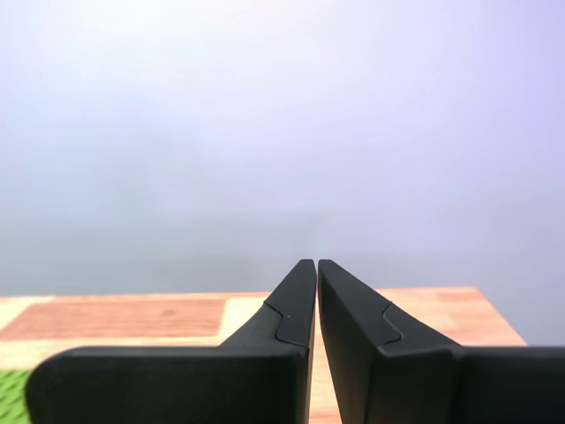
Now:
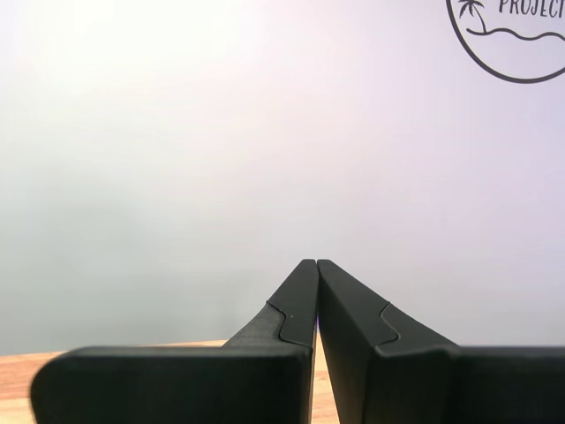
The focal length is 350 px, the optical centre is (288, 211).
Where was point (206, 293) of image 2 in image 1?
[277, 233]
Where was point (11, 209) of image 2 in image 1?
[95, 152]
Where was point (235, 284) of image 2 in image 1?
[306, 225]
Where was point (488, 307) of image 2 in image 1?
out of view
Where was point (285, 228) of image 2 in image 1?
[360, 167]
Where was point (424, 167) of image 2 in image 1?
[530, 94]
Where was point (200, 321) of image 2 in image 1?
[273, 259]
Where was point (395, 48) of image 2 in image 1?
out of view
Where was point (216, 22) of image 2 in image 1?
out of view
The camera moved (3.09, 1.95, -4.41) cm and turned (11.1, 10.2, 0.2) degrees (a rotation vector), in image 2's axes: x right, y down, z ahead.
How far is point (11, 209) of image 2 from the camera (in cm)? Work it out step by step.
Same point in image 1: (95, 152)
Lens distortion: small
Without the rotation = (95, 152) rotated by (-11.1, -10.2, -0.2) degrees = (7, 218)
Disparity in y = 218 - 209 = 9 px, too small to triangulate
Estimated depth ~ 90.1 cm
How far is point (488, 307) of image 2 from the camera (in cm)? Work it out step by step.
Same point in image 1: out of view, so can't triangulate
Estimated depth ~ 117.9 cm
